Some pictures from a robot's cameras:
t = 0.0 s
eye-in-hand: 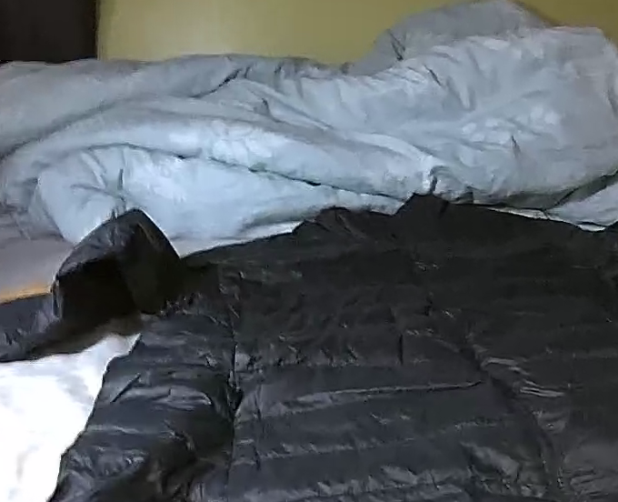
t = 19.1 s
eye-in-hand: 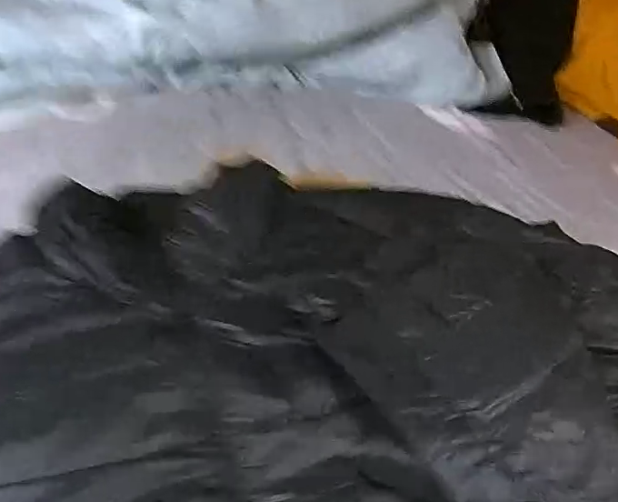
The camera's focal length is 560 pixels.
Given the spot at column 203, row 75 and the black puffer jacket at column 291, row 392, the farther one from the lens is the spot at column 203, row 75.
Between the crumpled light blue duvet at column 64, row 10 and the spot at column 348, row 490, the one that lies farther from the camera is the crumpled light blue duvet at column 64, row 10.
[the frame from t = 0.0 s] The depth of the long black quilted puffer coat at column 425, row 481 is 9.9 inches.
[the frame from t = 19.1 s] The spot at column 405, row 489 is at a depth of 8.3 inches.
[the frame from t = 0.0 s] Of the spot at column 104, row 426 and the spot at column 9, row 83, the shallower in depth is the spot at column 104, row 426.
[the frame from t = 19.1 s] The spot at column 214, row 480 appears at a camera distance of 8.1 inches.
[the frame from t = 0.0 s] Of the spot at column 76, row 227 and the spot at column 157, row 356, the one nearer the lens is the spot at column 157, row 356.
